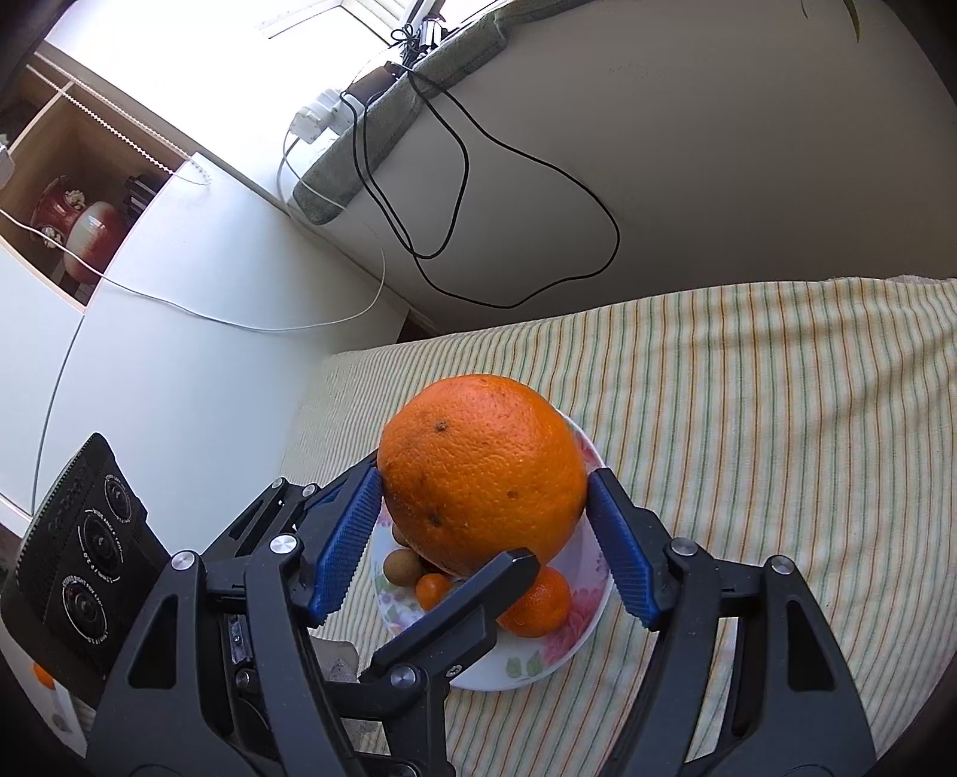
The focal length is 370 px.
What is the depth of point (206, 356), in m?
0.414
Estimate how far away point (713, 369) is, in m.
0.170
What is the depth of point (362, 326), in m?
0.615
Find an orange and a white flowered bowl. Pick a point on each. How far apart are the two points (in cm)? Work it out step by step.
Orange: pixel (479, 462), depth ≈ 9.7 cm
White flowered bowl: pixel (516, 662), depth ≈ 14.2 cm
Difference across the image ≈ 12.0 cm
Depth difference = 14.2 - 9.7 = 4.5 cm
Straight-line distance = sqrt(difference across the image^2 + depth difference^2) = sqrt(12.0^2 + 4.5^2) = 12.8 cm
